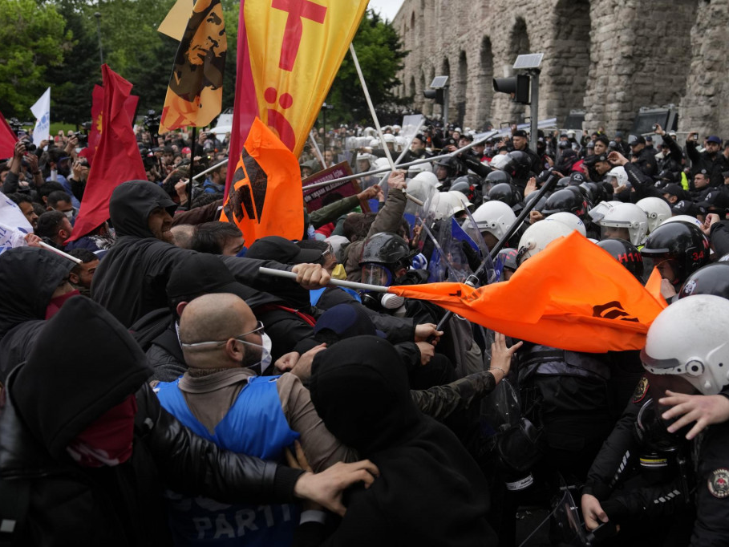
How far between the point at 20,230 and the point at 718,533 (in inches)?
178

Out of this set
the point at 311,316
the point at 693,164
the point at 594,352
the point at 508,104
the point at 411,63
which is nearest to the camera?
the point at 594,352

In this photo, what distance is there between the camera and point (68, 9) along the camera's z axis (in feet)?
145

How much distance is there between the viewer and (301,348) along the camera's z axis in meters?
2.81

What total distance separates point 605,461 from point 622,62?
17.1m

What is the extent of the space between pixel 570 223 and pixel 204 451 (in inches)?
132

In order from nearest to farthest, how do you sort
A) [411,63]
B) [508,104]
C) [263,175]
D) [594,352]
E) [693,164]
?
[594,352] → [263,175] → [693,164] → [508,104] → [411,63]

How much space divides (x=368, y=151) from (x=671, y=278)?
25.9 feet

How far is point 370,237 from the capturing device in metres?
3.97

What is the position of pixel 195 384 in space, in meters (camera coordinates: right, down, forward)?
(-0.59, 0.38, 2.15)

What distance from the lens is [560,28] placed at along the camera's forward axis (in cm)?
2086

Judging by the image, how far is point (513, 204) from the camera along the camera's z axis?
22.3 feet

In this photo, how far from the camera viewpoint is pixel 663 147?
12.6m

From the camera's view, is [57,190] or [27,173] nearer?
[57,190]

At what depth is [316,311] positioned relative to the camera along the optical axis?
357cm

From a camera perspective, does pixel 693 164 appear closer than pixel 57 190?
No

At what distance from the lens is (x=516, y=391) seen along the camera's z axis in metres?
3.11

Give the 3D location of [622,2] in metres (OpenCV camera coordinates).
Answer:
(7.02, -7.36, 16.73)

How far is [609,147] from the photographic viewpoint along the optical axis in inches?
503

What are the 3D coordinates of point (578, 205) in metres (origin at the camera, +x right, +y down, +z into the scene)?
(2.03, -0.64, 5.84)

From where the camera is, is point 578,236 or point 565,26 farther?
point 565,26

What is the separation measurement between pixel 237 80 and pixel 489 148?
12.7m

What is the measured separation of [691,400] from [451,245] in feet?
8.67
